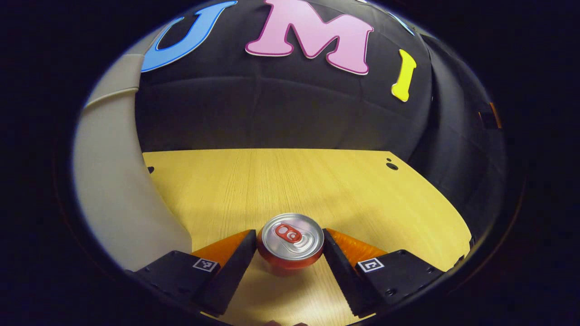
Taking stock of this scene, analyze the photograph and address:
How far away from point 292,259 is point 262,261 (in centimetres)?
10.2

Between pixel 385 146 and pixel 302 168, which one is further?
pixel 385 146

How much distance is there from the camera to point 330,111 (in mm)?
397

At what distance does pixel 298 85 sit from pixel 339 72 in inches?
5.14

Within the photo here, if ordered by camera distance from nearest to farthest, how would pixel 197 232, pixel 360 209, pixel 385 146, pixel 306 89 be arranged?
pixel 197 232, pixel 360 209, pixel 306 89, pixel 385 146

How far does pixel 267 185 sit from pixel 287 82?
29.8 centimetres

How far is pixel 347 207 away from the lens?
285mm

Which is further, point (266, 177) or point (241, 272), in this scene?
point (266, 177)

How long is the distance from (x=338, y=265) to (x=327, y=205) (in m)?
0.210

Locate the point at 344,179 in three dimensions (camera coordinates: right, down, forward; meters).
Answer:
(0.145, 0.040, 0.368)

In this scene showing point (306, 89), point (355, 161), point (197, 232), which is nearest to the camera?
point (197, 232)

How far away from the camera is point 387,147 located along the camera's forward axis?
0.564m

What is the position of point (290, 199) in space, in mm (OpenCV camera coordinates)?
(0, 78, 291)

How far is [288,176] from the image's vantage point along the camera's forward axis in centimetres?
35.7

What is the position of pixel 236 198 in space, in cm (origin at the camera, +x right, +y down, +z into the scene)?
(-10.9, 7.4, 27.3)

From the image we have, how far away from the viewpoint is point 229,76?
26.9cm

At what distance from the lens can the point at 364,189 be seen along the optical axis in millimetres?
342

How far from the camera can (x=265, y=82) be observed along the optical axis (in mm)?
305

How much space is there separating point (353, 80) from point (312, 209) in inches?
16.32

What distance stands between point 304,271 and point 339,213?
153 mm

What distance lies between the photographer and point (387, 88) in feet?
1.162

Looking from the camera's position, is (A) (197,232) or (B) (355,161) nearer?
(A) (197,232)

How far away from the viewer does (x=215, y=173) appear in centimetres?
32.7
